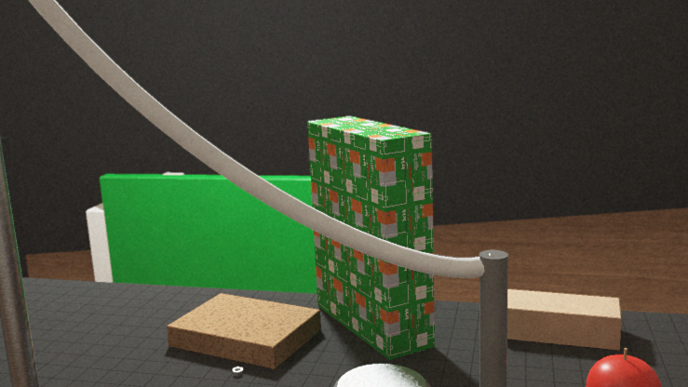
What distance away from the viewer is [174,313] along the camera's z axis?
887mm

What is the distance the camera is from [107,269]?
7.096 ft

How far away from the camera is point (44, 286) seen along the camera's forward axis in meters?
0.997

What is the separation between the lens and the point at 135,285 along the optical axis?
986mm

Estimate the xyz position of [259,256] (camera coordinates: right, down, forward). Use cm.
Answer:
(-23.9, 17.7, 202.9)

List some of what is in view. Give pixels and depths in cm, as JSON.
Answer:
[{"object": "box", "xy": [564, 319], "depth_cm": 75.7}]

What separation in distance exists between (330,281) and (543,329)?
0.796 feet

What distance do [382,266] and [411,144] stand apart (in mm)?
126

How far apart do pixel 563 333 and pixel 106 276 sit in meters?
1.703

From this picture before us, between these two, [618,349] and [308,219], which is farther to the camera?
[618,349]

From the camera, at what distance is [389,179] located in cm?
70.1

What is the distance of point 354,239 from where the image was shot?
0.420 metres

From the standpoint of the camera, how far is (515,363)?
0.730m

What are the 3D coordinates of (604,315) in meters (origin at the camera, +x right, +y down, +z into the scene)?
(0.266, 0.125, 0.745)

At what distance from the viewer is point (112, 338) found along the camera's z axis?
2.701 feet

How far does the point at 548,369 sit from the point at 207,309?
0.379 metres

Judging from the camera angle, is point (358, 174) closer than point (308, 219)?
No
